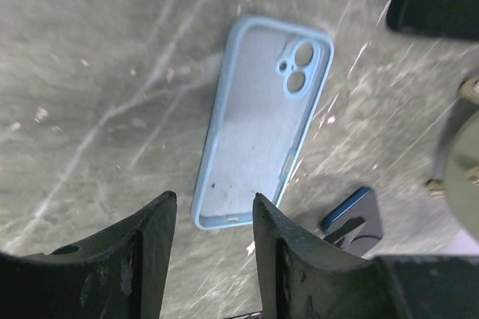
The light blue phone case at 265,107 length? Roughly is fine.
16 cm

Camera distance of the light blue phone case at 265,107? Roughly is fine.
20 cm

